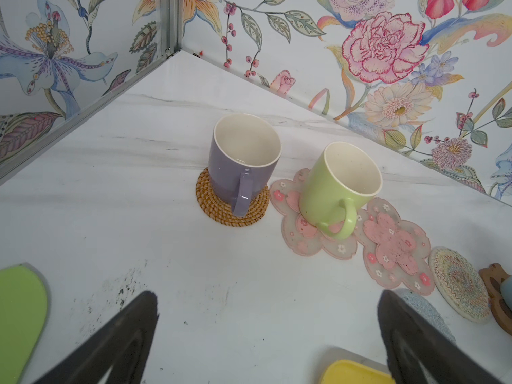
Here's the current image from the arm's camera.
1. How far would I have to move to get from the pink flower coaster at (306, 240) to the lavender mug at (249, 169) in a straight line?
142 mm
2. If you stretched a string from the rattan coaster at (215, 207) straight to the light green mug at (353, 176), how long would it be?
199 mm
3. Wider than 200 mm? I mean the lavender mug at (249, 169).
no
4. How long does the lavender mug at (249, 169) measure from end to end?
113 mm
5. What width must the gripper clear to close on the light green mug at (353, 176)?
75 mm
